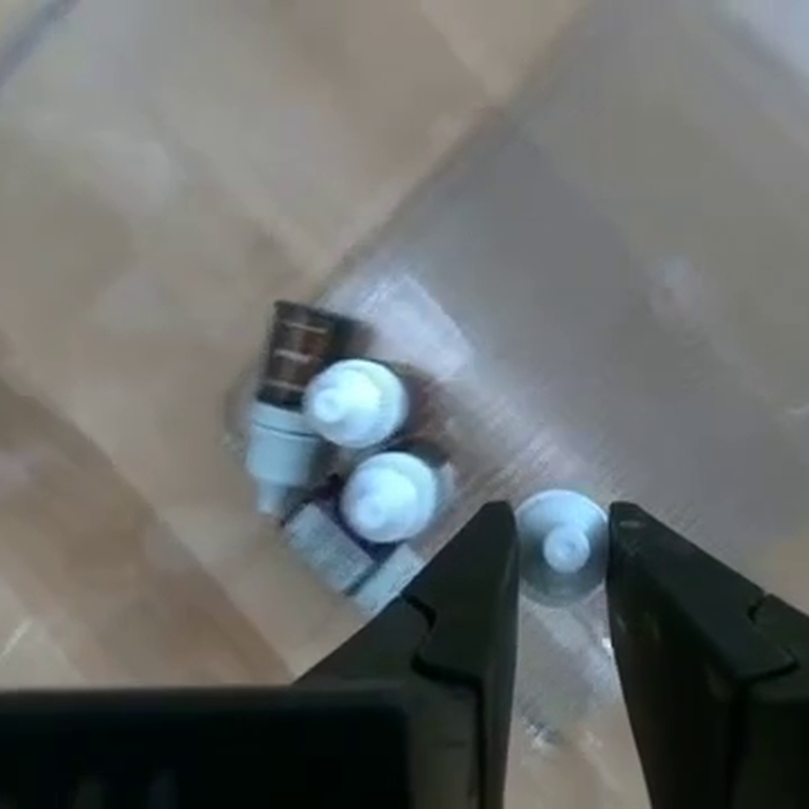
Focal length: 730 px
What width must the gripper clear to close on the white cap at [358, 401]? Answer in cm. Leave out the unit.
2.0
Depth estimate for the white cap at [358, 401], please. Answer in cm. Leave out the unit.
15.0
